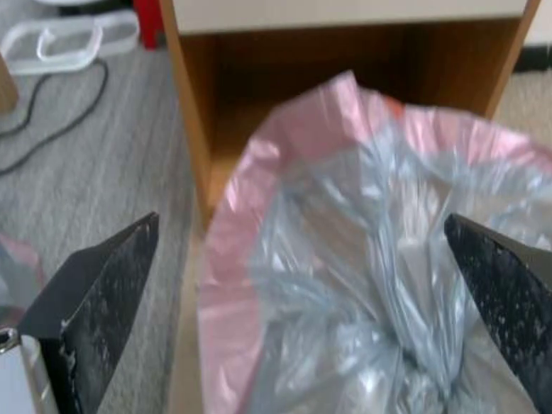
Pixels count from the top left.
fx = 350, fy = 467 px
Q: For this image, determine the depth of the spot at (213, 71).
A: Roughly 23.8 in
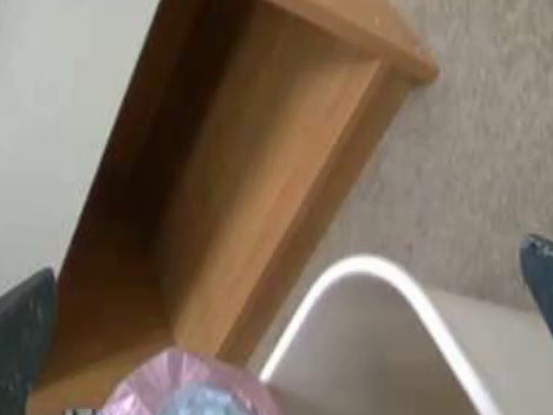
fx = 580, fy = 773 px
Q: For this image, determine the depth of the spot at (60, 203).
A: Roughly 18.0 in
